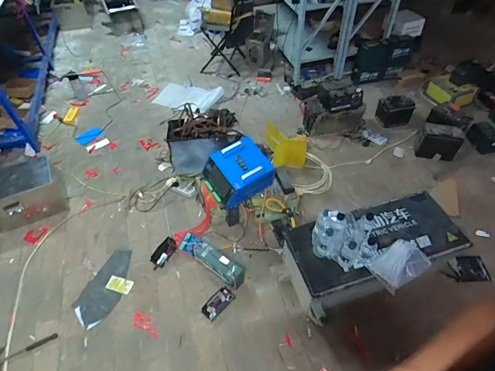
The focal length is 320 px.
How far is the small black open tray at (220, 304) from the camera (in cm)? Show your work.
Opposite edges: (230, 290), (205, 316)
True span ≈ 16.9 cm
Apparent span = √((230 − 205)² + (316 − 290)²) = 36 px
Depth = focal length × true span ÷ apparent span = 320 × 16.9 ÷ 36 = 150.2 cm
